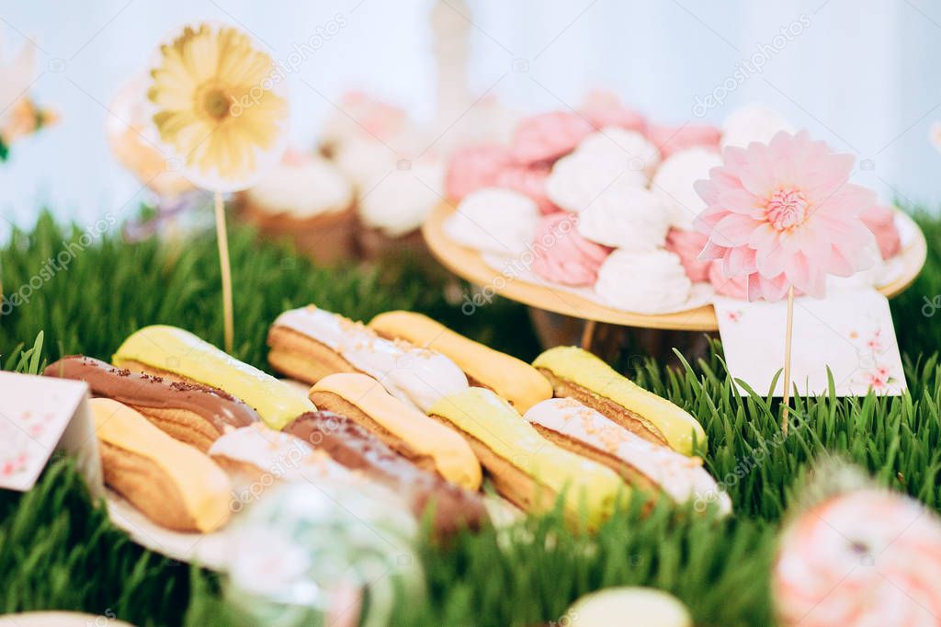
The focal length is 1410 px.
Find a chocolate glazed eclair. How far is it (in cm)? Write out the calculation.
Position in the image: (162, 400)
Endpoints: (51, 364), (256, 421)
Apparent span = sqrt((256 - 51)^2 + (421 - 364)^2) = 213 px
Real span ≈ 10.7 cm
Depth = focal length * real span / apparent span = 1410 * 10.7 / 213 = 70.8 cm
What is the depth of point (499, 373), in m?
0.764
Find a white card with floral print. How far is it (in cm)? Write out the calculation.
Position in the image: (815, 342)
Endpoints: (720, 336), (898, 347)
Apparent span = sqrt((898 - 720)^2 + (347 - 336)^2) = 178 px
Real span ≈ 9.6 cm
Depth = focal length * real span / apparent span = 1410 * 9.6 / 178 = 76.0 cm
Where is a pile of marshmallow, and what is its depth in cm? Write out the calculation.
Position in the image: (610, 200)
Endpoints: (447, 197), (892, 211)
Apparent span = sqrt((892 - 447)^2 + (211 - 197)^2) = 445 px
Real span ≈ 27.1 cm
Depth = focal length * real span / apparent span = 1410 * 27.1 / 445 = 85.9 cm
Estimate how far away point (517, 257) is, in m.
0.861
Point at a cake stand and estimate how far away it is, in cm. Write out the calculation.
Position in the image: (610, 315)
Endpoints: (429, 247), (907, 285)
Apparent span = sqrt((907 - 429)^2 + (285 - 247)^2) = 480 px
Real span ≈ 27.9 cm
Depth = focal length * real span / apparent span = 1410 * 27.9 / 480 = 82.0 cm
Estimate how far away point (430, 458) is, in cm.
67.0
